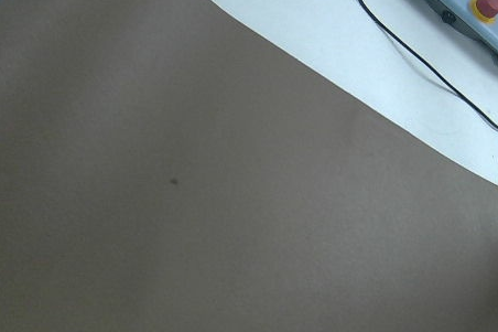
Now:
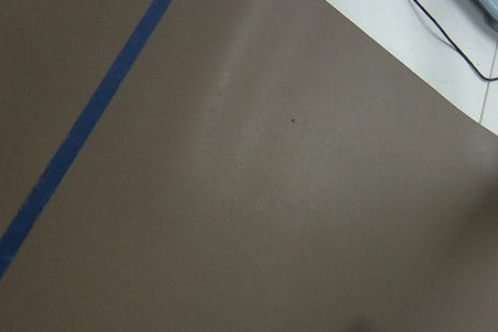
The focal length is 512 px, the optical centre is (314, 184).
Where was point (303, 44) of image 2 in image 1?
[199, 77]
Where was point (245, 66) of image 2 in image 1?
[95, 108]
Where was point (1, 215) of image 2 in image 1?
out of view
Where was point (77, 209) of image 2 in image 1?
out of view
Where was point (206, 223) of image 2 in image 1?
out of view
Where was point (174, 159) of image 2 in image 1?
out of view
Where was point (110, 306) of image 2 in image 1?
out of view
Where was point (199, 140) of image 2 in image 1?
out of view
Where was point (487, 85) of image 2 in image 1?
out of view
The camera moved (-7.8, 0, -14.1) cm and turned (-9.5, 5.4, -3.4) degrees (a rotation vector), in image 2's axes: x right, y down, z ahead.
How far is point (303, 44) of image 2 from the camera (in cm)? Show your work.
Same point in image 1: (199, 77)
Lens distortion: small
Corrected for the turn = (199, 77) rotated by (9.5, -5.4, 3.4) degrees = (149, -29)
Shift in x = 149 - 303 = -154 px
Pixels from centre = 149 - 314 = -165 px
Depth = (focal length * move right - pixels from centre * move ahead) / shift = (512 * (-7.8) - (-165) * (-14.1)) / (-154) = (-3993.6 - 2326.5) / (-154) = -6320.1 / (-154) = 41.0 cm
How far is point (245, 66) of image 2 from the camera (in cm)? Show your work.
Same point in image 1: (95, 108)
Lens distortion: small
Corrected for the turn = (95, 108) rotated by (9.5, -5.4, 3.4) degrees = (32, -4)
Shift in x = 32 - 245 = -213 px
Pixels from centre = 32 - 314 = -282 px
Depth = (focal length * move right - pixels from centre * move ahead) / shift = (512 * (-7.8) - (-282) * (-14.1)) / (-213) = (-3993.6 - 3976.2) / (-213) = -7969.8 / (-213) = 37.4 cm
